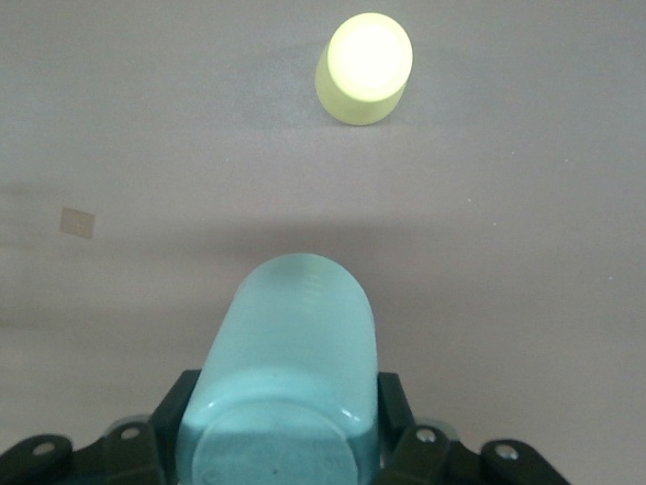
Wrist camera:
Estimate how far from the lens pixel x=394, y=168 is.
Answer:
37.5 centimeters
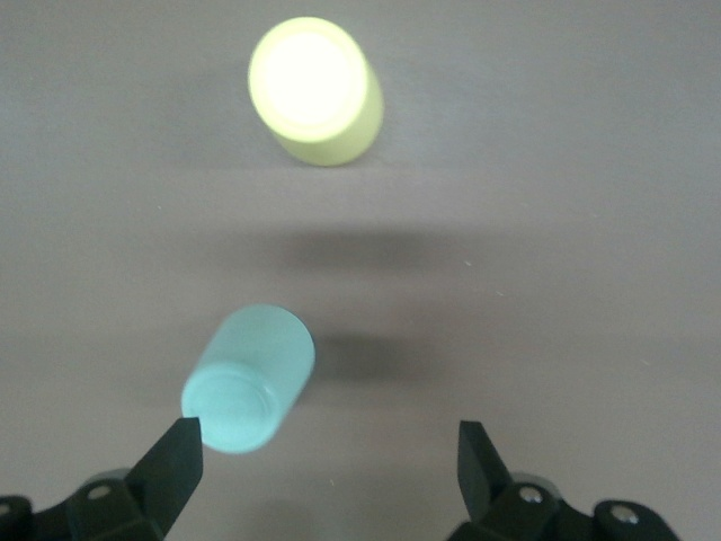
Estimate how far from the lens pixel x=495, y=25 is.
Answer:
27.3 centimeters
